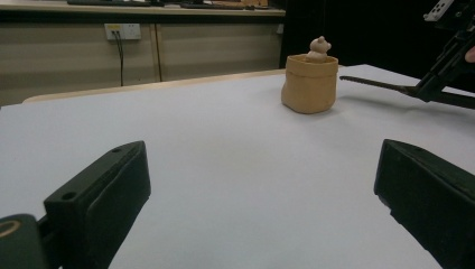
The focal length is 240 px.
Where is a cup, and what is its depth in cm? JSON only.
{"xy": [310, 84], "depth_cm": 34.6}
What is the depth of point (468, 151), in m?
0.297
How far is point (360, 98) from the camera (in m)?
0.446
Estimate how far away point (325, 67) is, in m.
0.337
